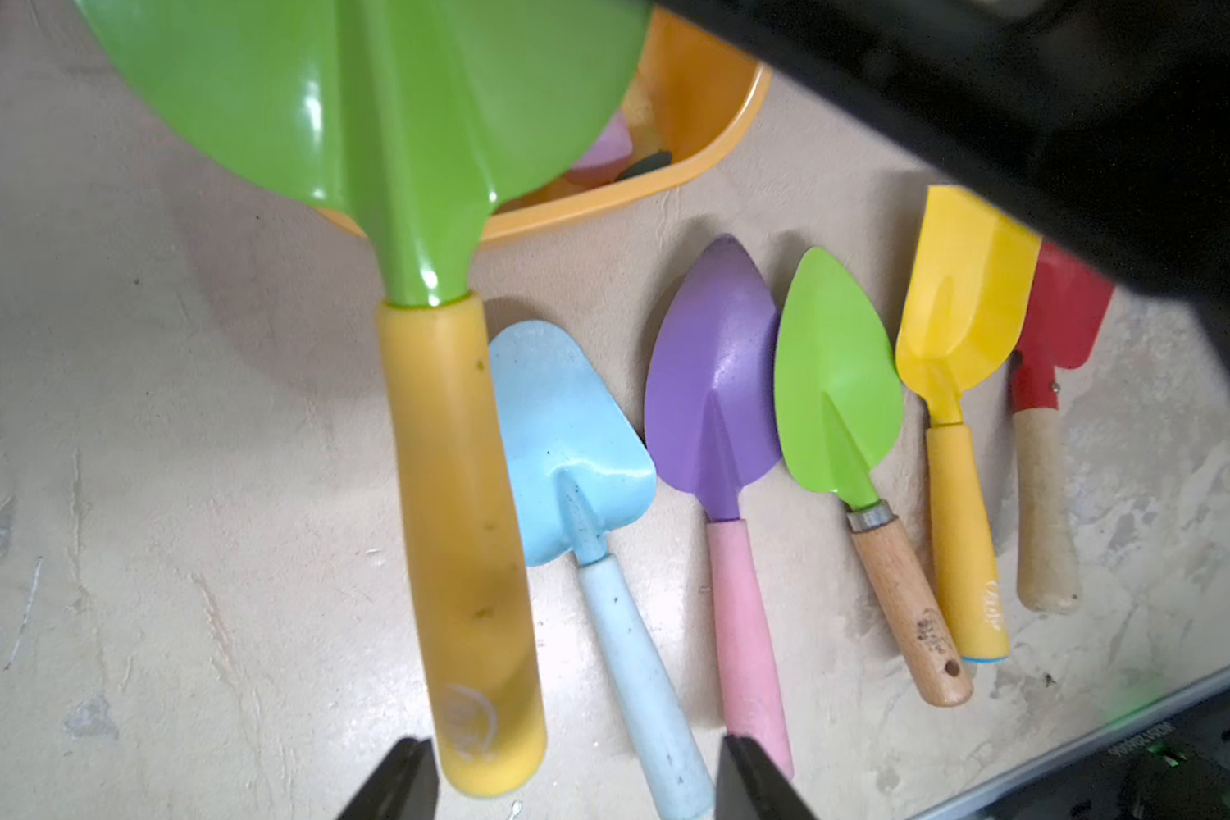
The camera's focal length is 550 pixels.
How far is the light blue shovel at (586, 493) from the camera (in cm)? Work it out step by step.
True size ≈ 16.6 cm
Opposite edges: (553, 325), (638, 758)
Size in pixels = √((638 − 553)² + (758 − 325)²) = 441 px
Distance = focal length × true size ÷ size in pixels = 550 × 16.6 ÷ 441 = 20.7 cm
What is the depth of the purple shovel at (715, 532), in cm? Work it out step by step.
True size ≈ 17.5 cm
Opposite edges: (707, 247), (721, 693)
Size in pixels = √((721 − 707)² + (693 − 247)²) = 446 px
Distance = focal length × true size ÷ size in pixels = 550 × 17.5 ÷ 446 = 21.6 cm
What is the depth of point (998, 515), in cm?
28.4
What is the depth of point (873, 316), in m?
0.25
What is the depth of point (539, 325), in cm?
21.1
